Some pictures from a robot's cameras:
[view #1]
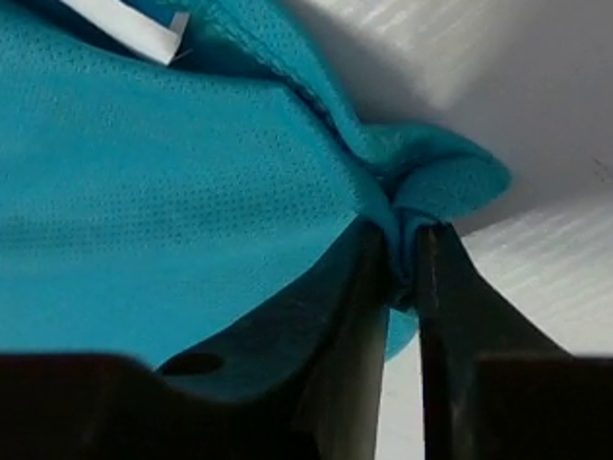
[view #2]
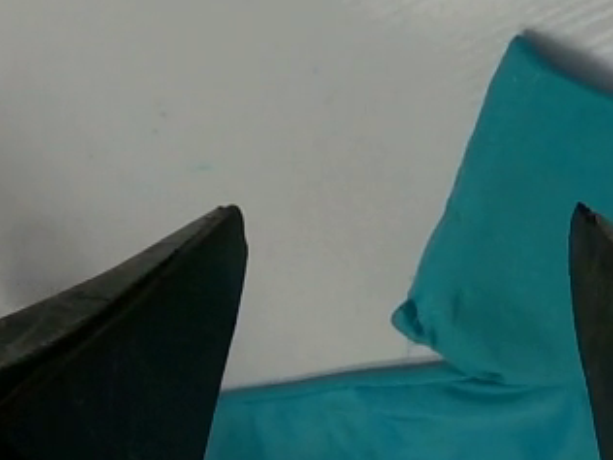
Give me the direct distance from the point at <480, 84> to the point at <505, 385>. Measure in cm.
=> Around 14.3 centimetres
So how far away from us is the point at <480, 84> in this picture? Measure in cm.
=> Around 24.3 centimetres
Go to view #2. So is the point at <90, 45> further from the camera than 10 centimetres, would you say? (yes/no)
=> Yes
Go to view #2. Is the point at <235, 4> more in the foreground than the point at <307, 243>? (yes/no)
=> Yes
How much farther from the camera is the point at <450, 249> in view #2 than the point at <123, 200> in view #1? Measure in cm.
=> 13.0 centimetres
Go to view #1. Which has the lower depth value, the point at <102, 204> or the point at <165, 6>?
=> The point at <165, 6>
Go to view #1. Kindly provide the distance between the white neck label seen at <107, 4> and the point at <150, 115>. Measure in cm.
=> Around 2.3 centimetres
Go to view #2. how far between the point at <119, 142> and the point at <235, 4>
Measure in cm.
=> Around 13.3 centimetres
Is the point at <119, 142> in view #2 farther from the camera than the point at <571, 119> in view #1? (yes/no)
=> Yes
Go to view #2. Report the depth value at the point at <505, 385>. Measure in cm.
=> Around 32.6 centimetres
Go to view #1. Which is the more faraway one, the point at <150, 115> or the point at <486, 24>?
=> The point at <150, 115>
